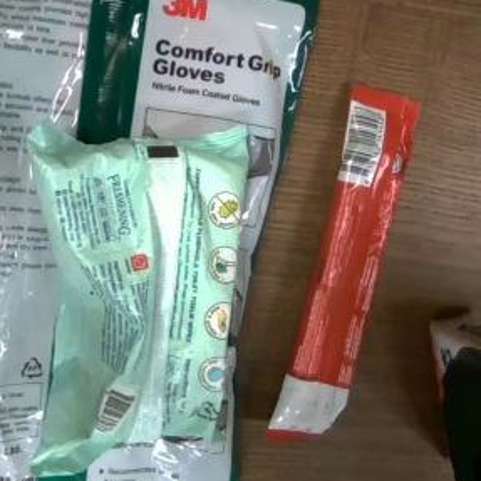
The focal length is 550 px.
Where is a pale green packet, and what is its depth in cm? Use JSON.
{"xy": [138, 195], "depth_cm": 18.0}
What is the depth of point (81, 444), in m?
0.185
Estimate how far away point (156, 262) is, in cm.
18.2
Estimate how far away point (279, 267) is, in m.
0.232
